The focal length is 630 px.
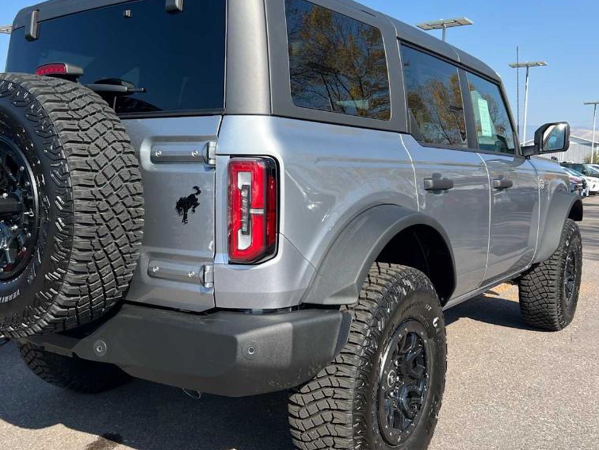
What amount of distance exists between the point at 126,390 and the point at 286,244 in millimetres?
2099

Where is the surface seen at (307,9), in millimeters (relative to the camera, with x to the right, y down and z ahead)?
(34, -886, 2601)

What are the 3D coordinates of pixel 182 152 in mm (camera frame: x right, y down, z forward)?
(-424, -261, 2270)

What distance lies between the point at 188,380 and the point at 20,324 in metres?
0.65

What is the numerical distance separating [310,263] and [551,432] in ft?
6.04

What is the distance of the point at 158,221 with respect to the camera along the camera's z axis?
2.35 metres

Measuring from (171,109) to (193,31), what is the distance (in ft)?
1.05

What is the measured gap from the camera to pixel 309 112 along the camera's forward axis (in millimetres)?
2459

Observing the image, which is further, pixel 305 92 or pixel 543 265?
pixel 543 265

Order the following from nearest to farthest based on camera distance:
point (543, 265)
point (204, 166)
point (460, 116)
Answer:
point (204, 166), point (460, 116), point (543, 265)

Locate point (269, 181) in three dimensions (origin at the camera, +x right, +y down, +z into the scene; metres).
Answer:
(-0.10, -0.15, 2.20)

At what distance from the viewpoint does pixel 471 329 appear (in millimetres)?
5325

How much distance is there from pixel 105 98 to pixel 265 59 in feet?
2.49

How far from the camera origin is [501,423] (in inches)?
134

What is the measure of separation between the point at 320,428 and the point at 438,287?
1.26m

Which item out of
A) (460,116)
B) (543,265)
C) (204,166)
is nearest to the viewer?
(204,166)

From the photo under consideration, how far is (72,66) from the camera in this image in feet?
8.31

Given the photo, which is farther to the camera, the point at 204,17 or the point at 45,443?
the point at 45,443

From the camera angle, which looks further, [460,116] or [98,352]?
[460,116]

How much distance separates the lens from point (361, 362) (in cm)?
242

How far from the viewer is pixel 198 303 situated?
2.28 meters

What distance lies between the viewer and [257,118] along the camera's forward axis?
224 centimetres

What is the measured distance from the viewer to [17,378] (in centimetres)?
398
